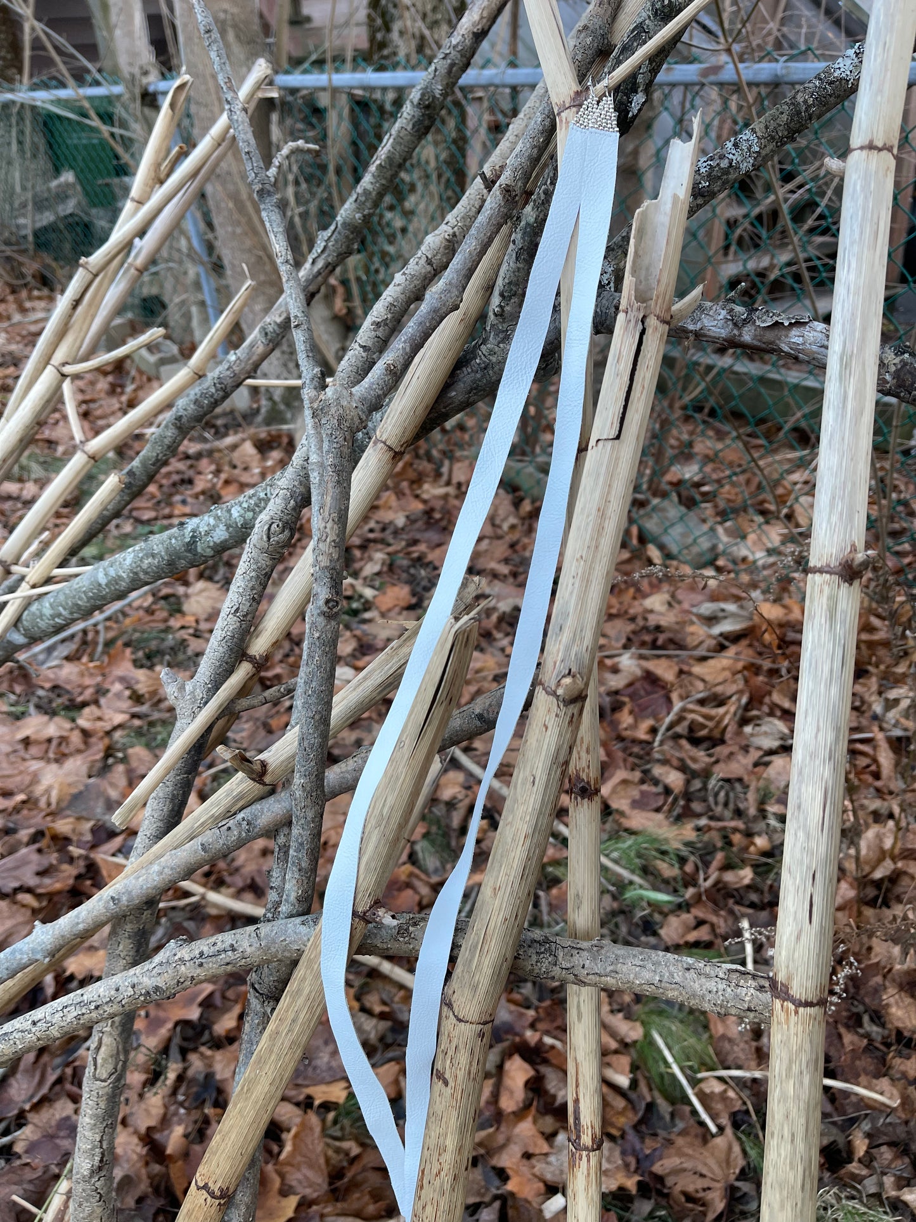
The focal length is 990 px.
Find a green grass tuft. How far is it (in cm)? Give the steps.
Position in the image: (678, 1042)
Edge pixels: (665, 1002), (683, 1103)
Size in the image = sqrt((683 - 665)^2 + (1103 - 1002)^2) = 103 px
True size: about 9.5 cm
Distance = focal length * true size / size in the image = 990 * 9.5 / 103 = 91.3 cm
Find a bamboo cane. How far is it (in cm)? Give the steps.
Position in the image: (585, 744)
Edge pixels: (551, 0), (585, 1215)
Size in the image = sqrt((585 - 551)^2 + (1215 - 0)^2) = 1215 px
True size: about 71.7 cm
Distance = focal length * true size / size in the image = 990 * 71.7 / 1215 = 58.4 cm
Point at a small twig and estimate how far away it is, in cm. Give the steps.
Position in the image: (826, 1082)
Edge pixels: (696, 1074), (899, 1101)
Size in the image = sqrt((899 - 696)^2 + (1101 - 1074)^2) = 205 px
True size: about 18.0 cm
Distance = focal length * true size / size in the image = 990 * 18.0 / 205 = 86.9 cm
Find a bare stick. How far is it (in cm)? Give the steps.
Position in the image: (358, 505)
Edge pixels: (123, 822), (504, 236)
Size in the image = sqrt((504 - 123)^2 + (822 - 236)^2) = 699 px
True size: about 41.9 cm
Distance = focal length * true size / size in the image = 990 * 41.9 / 699 = 59.3 cm
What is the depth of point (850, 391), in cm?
43.6
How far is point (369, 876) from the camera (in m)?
0.517
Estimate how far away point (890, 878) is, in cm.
103.8
